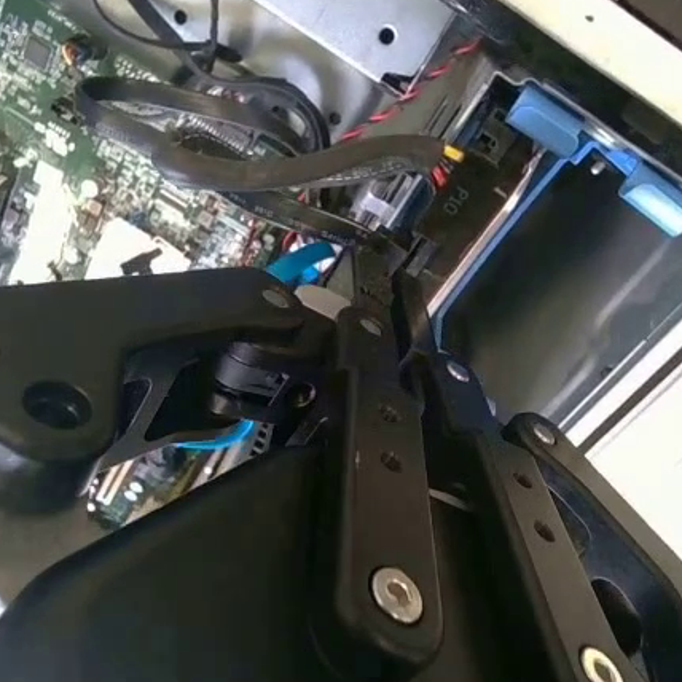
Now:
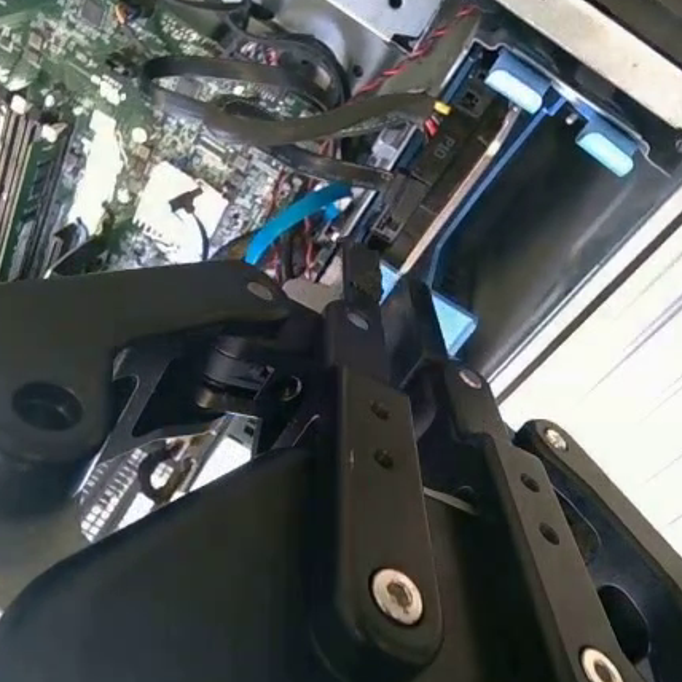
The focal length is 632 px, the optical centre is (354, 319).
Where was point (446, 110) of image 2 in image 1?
[459, 156]
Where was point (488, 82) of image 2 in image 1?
[511, 121]
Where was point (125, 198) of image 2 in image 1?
[73, 258]
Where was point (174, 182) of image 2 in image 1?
[129, 240]
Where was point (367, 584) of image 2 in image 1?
on the gripper
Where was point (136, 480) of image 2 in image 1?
hidden
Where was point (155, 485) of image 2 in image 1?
hidden
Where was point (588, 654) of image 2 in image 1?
on the gripper
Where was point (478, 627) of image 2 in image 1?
on the gripper
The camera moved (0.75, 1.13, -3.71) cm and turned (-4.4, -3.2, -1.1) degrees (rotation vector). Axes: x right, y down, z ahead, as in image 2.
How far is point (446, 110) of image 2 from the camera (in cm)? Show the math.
Match in image 1: (459, 156)
Lens distortion: small
With the camera's turn undone = (459, 156) rotated by (4.4, 3.2, 1.1) degrees = (502, 103)
Disparity in x = 502 − 446 = 56 px
Pixels from centre = 502 − 354 = 148 px
Depth = (focal length × move right − pixels from centre × move ahead) ÷ disparity = (632 × 0.75 − 148 × (-3.71)) ÷ 56 = (474 − (-549.08)) ÷ 56 = 1023.08 ÷ 56 = 18.3 cm
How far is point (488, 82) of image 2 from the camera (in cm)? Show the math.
Match in image 1: (511, 121)
Lens distortion: small
With the camera's turn undone = (511, 121) rotated by (4.4, 3.2, 1.1) degrees = (558, 66)
Disparity in x = 558 − 488 = 70 px
Pixels from centre = 558 − 354 = 204 px
Depth = (focal length × move right − pixels from centre × move ahead) ÷ disparity = (632 × 0.75 − 204 × (-3.71)) ÷ 70 = (474 − (-756.84)) ÷ 70 = 1230.84 ÷ 70 = 17.6 cm
